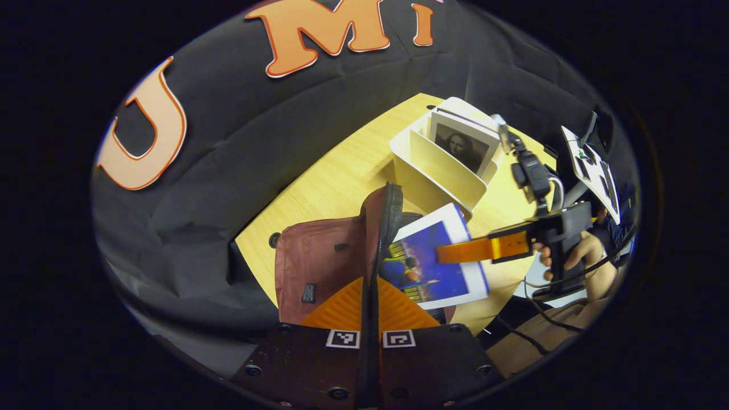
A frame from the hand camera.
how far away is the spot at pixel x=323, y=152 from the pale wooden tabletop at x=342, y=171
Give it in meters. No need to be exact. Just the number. 0.11
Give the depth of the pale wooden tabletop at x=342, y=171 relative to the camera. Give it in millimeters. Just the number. 599
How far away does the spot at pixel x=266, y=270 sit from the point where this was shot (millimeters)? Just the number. 481
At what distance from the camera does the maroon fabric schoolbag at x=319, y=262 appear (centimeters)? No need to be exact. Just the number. 38
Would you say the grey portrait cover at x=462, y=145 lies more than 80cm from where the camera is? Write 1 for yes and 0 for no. 0
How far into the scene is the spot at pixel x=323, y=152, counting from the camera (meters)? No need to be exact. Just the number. 0.62
